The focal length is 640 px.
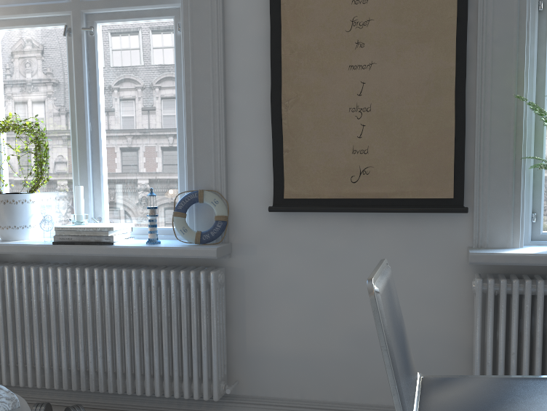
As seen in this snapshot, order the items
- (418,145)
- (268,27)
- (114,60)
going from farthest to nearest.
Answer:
(114,60) → (268,27) → (418,145)

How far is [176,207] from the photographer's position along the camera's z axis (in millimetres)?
2693

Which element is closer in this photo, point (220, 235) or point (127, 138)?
point (220, 235)

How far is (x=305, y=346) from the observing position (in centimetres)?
268

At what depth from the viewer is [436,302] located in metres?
2.53

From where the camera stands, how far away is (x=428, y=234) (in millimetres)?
2523

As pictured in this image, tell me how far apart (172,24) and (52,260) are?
118cm

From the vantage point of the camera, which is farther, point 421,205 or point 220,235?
point 220,235

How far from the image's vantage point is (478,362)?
7.73 ft

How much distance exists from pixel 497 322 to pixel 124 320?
4.99 feet

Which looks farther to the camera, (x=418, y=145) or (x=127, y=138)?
(x=127, y=138)

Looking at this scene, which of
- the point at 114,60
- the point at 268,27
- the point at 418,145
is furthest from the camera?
the point at 114,60

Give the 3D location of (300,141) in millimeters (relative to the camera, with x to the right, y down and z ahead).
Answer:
(110, -254, 2598)

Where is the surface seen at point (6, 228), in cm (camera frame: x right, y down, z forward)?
(-117, 10, 289)

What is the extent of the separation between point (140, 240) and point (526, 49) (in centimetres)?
177

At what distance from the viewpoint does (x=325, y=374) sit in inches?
105

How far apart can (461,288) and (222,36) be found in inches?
54.9

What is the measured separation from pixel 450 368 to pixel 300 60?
4.46 ft

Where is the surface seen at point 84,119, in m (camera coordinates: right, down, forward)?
(-0.85, -0.38, 2.96)

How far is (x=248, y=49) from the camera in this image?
2670mm

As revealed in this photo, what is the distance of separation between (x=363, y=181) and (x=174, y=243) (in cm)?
83

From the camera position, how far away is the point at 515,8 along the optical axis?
2.38 meters

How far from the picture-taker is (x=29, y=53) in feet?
10.1
